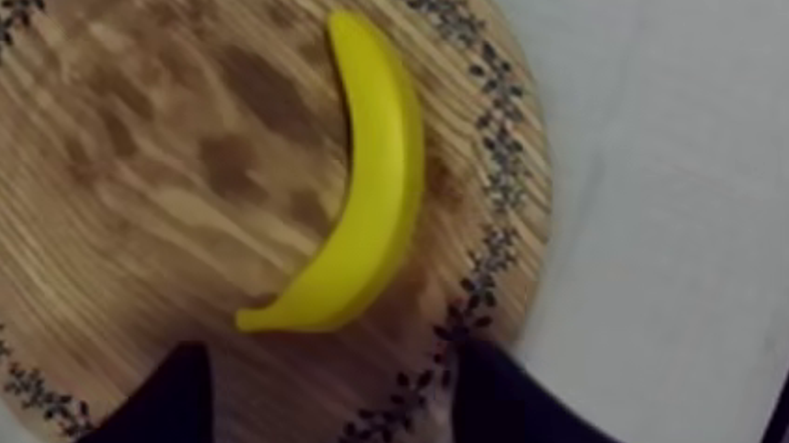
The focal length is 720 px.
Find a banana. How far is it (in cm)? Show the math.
Position in the image: (345, 276)
Edges: (306, 332), (394, 51)
Span in pixels = √((394 − 306)² + (332 − 51)²) = 294 px
True span ≈ 14.2 cm
Depth = focal length × true span ÷ span in pixels = 720 × 14.2 ÷ 294 = 34.8 cm
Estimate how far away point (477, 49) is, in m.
0.349
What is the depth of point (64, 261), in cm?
37.7
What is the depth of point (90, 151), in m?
0.378
